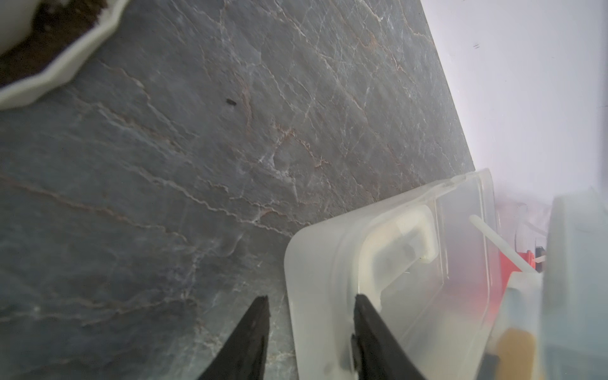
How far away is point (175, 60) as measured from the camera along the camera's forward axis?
3.76 inches

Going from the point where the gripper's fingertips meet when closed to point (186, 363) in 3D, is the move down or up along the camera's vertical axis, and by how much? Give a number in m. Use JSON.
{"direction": "down", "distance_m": 0.021}

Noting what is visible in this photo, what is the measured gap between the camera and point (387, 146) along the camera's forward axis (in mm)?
211

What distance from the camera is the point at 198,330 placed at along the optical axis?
0.316 ft

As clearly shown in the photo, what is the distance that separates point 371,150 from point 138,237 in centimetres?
17.3

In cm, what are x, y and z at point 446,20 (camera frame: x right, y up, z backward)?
(20.7, 23.0, -31.3)

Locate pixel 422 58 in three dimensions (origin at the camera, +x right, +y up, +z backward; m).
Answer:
(0.155, 0.160, -0.280)

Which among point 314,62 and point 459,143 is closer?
point 314,62

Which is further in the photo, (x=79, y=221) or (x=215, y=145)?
(x=215, y=145)

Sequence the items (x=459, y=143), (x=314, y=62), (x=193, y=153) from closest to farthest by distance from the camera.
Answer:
(x=193, y=153) → (x=314, y=62) → (x=459, y=143)

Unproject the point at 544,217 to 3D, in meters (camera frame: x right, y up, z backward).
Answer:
(0.546, -0.064, -0.485)

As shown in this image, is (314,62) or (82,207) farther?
(314,62)

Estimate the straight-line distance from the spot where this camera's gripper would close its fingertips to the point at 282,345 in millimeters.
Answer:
48

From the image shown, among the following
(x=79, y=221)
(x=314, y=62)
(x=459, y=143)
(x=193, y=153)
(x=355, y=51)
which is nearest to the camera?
(x=79, y=221)

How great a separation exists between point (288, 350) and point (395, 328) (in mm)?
114

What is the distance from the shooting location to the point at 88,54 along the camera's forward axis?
77 millimetres

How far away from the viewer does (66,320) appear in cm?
7.1

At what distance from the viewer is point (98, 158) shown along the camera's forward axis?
0.078m

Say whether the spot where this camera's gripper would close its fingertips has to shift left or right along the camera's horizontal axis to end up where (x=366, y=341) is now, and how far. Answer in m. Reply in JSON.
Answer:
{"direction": "right", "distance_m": 0.021}

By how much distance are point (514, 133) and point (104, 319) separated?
0.567 m

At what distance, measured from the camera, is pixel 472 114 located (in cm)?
39.5

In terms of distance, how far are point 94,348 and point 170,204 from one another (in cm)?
5.2

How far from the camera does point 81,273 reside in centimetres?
7.4

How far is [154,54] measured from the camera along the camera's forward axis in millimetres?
90

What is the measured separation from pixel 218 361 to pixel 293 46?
0.156 metres

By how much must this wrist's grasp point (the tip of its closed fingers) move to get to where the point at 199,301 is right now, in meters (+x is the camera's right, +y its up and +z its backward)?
(-0.049, 0.002, -0.002)

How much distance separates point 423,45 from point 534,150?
1.018 feet
